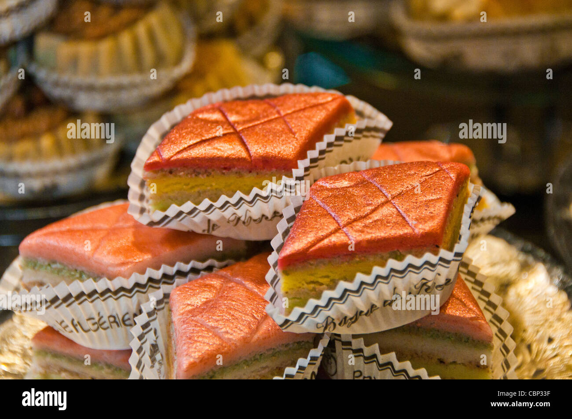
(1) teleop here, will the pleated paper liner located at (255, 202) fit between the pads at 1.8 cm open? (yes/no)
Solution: no
